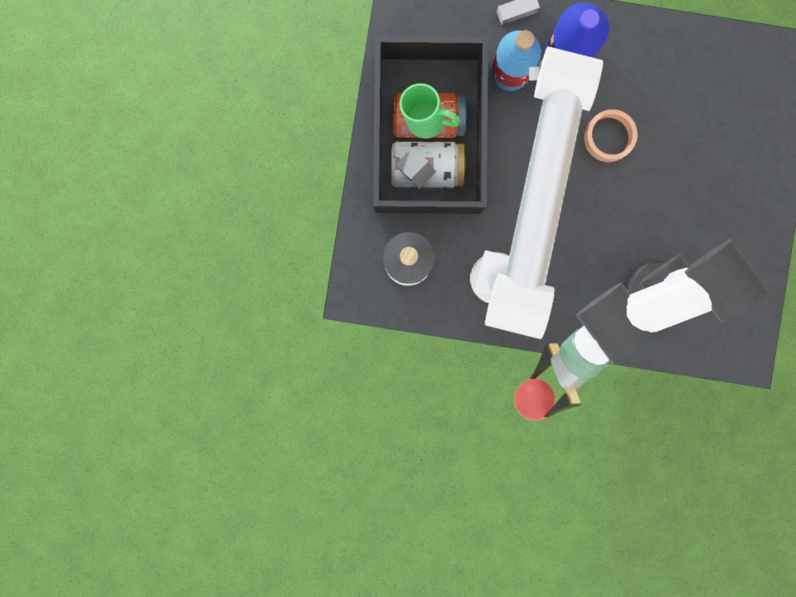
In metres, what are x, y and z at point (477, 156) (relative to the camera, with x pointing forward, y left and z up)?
(2.572, -0.148, 0.266)

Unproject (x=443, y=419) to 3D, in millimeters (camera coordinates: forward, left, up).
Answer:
(3282, -108, -288)

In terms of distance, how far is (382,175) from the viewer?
2.594 m

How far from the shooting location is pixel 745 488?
3278mm

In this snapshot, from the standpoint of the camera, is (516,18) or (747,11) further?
(747,11)

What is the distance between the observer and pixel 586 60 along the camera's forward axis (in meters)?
1.915

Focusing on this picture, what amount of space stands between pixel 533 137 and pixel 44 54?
133.5cm

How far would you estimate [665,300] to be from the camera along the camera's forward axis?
210.4cm

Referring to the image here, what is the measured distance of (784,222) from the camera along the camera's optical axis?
2594 millimetres

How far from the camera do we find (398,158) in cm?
251.0

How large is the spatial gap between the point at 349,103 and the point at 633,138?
94.0 centimetres

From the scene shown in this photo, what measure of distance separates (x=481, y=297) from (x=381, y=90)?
1.423 feet

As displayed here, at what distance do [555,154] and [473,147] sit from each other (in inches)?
27.80

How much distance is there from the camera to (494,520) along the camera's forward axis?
10.759 ft

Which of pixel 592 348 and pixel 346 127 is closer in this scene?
pixel 592 348

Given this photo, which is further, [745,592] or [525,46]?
[745,592]

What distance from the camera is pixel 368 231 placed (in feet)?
8.519
